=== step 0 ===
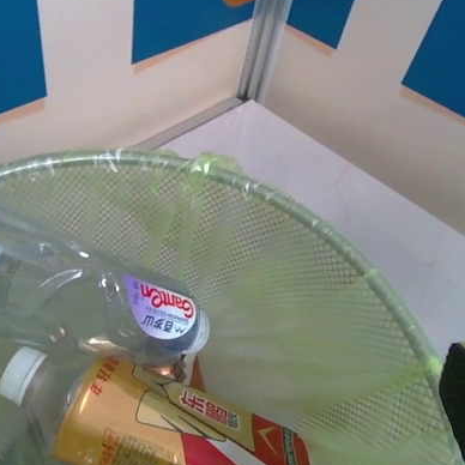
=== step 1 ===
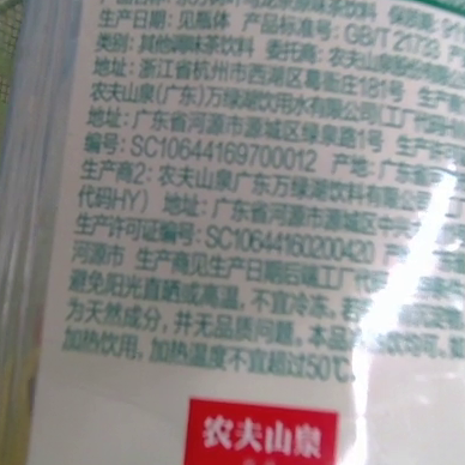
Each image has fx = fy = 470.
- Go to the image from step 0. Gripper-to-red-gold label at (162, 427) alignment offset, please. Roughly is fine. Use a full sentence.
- Aiming the tool tip at the red-gold label at (162, 427) without moving forward requires 1in to the left and 6in down.
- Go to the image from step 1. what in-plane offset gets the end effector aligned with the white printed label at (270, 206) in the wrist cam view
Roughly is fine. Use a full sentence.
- Aiming the tool tip at the white printed label at (270, 206) without moving forward requires 0in to the right and 2in up.
